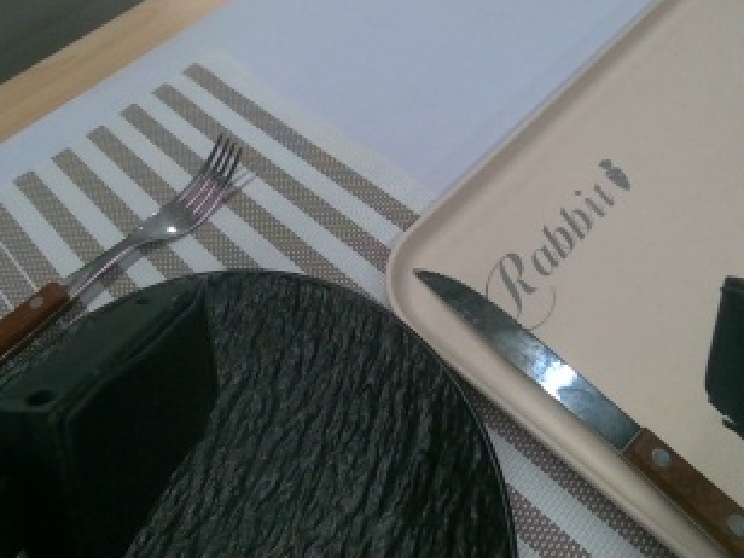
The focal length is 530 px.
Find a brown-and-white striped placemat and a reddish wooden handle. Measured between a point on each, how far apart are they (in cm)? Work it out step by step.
Brown-and-white striped placemat: pixel (324, 206), depth ≈ 25.9 cm
Reddish wooden handle: pixel (713, 510), depth ≈ 16.4 cm
Difference across the image ≈ 17.4 cm
Depth difference = 25.9 - 16.4 = 9.5 cm
Straight-line distance = sqrt(difference across the image^2 + depth difference^2) = sqrt(17.4^2 + 9.5^2) = 19.8 cm
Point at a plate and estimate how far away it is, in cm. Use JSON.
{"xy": [339, 467], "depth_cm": 18.3}
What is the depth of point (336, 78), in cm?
31.0
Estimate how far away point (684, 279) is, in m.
0.217
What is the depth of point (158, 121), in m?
0.305
